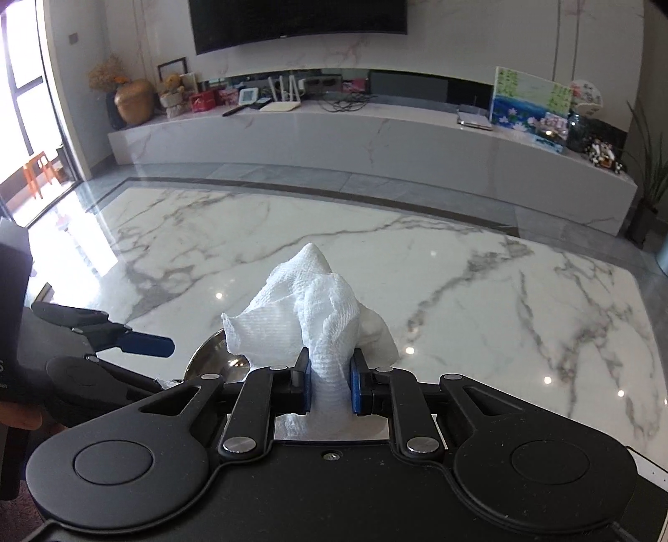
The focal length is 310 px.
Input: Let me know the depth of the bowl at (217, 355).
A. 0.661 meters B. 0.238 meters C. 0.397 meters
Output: B.
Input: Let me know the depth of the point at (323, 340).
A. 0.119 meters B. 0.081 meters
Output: A.
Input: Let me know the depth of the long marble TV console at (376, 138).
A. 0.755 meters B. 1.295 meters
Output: B.
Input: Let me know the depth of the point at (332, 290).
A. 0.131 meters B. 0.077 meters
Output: A.
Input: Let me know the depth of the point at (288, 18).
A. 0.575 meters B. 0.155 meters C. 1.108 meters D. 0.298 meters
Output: C.
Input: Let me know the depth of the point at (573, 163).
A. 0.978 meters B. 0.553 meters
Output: A.
